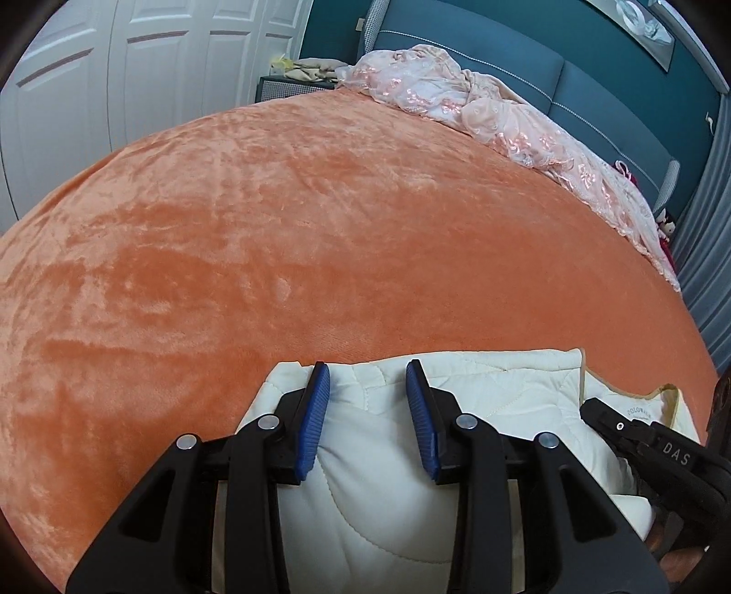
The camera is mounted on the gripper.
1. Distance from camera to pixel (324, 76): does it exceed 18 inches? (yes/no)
Yes.
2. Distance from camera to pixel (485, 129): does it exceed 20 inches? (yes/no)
Yes.
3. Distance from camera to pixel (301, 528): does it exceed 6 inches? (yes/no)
No.
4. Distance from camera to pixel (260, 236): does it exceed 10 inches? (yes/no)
No.
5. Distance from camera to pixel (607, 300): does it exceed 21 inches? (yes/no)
No.
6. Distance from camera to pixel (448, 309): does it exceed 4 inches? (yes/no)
Yes.
